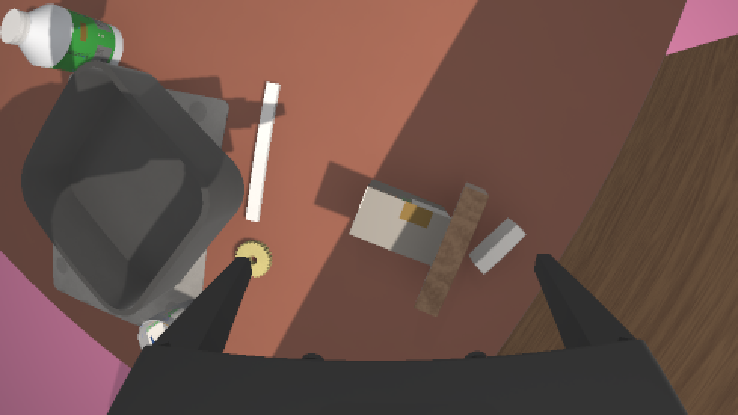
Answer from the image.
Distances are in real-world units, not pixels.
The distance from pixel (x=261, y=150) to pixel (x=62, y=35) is 8.7 inches.
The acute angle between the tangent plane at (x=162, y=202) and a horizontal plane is 0°.
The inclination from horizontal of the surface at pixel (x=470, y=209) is 10°.
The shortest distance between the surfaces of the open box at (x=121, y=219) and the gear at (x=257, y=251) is 1.0 inches.
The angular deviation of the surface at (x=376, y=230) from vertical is 90°.
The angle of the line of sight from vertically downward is 10°.
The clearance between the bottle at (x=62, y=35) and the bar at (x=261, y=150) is 7.1 inches.
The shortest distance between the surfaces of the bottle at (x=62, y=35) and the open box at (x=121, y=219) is 0.8 inches.
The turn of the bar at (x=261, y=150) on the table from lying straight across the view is 80°.
